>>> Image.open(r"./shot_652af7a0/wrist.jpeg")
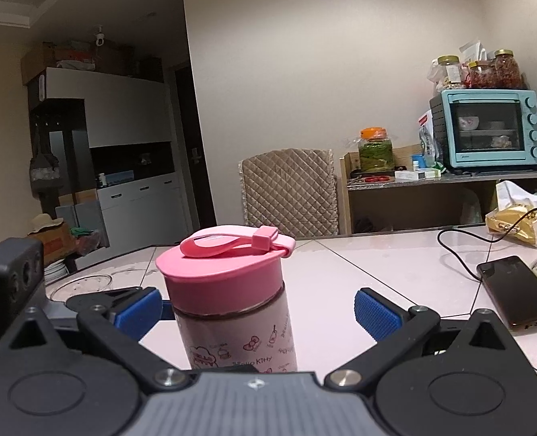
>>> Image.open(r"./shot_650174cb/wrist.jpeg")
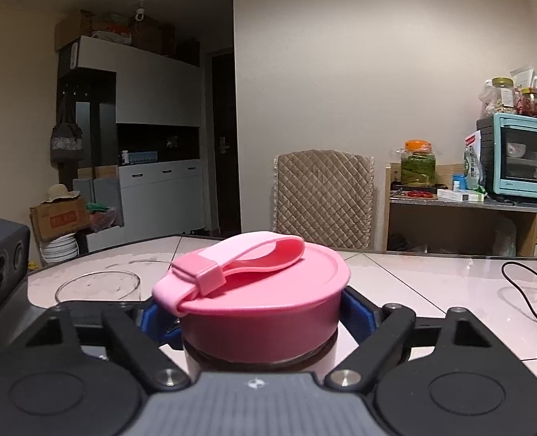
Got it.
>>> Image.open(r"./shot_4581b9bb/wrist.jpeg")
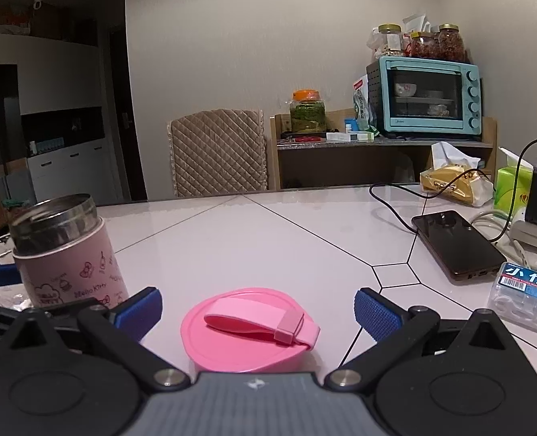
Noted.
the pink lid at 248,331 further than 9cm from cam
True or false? True.
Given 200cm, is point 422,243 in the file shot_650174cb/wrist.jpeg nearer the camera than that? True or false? True.
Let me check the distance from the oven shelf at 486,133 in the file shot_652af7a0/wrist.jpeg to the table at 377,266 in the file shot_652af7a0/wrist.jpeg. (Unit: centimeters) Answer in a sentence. They're about 86.5cm apart.
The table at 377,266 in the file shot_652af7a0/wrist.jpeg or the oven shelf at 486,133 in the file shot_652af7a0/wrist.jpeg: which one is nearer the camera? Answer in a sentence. The table is nearer the lens.
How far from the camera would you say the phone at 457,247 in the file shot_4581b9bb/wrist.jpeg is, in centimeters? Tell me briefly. Somewhere near 30.0cm.
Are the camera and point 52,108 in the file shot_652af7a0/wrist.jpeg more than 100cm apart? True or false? True.
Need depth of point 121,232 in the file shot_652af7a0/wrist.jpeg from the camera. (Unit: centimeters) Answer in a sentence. I'd say 234.6cm.
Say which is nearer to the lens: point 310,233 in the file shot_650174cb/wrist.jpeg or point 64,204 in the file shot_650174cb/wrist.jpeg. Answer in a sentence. Point 310,233 in the file shot_650174cb/wrist.jpeg is closest.
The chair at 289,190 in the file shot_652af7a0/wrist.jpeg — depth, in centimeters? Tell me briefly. 130.1cm.
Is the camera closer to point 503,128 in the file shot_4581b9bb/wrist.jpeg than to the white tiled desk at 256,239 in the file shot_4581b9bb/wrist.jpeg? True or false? False.
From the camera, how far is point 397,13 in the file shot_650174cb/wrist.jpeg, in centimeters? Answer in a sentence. It's 105.0cm away.
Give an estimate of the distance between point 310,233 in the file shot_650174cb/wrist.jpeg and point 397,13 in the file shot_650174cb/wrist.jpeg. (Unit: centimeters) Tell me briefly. Looks like 110.8cm.
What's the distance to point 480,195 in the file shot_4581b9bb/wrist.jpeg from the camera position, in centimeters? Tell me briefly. Around 44.0cm.
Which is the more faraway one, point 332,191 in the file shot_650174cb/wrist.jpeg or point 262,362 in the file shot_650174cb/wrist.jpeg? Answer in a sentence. I'd go with point 332,191 in the file shot_650174cb/wrist.jpeg.
